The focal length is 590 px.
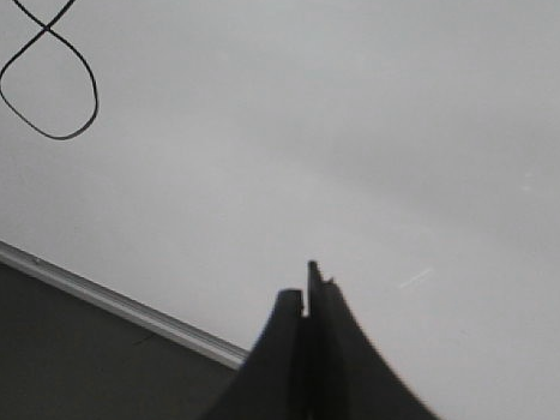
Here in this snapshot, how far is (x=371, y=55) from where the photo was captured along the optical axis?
29.7 cm

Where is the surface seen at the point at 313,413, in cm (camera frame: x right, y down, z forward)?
(0.5, 3.1, 9.3)

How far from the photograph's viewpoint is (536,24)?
260mm

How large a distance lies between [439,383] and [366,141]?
15.4 cm

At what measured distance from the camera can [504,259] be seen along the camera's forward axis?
0.308m

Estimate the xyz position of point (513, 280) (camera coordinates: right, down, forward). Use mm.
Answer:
(123, 37, 311)

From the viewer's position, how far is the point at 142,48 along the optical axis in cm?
35.8

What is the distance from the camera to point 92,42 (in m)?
0.371

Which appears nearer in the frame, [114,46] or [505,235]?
[505,235]

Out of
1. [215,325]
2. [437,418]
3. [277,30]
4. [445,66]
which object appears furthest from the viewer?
[215,325]

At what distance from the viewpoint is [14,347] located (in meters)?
1.148

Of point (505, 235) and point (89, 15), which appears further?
point (89, 15)

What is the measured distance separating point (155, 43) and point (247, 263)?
14.8 cm

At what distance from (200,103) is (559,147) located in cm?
19.9

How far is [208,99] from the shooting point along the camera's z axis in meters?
0.350

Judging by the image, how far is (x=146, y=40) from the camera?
354 millimetres

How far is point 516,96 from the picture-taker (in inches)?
10.83

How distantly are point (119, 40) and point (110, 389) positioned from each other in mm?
824

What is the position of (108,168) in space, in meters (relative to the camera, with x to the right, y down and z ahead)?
(-0.117, -0.028, 0.407)

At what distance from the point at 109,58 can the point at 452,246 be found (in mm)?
237

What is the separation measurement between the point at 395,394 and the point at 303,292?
0.298m

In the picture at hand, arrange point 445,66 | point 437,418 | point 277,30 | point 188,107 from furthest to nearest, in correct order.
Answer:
1. point 188,107
2. point 277,30
3. point 445,66
4. point 437,418

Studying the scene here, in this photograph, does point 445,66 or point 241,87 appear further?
point 241,87
